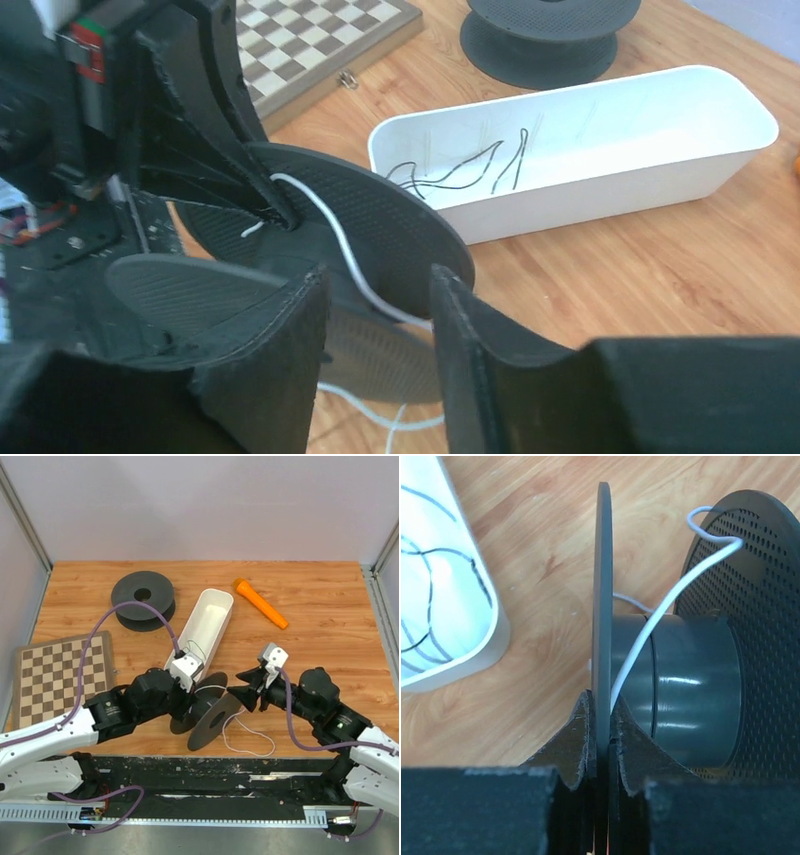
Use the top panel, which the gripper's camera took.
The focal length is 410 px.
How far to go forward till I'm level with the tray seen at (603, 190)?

15.4 centimeters

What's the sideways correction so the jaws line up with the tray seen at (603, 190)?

right 17.7 centimeters

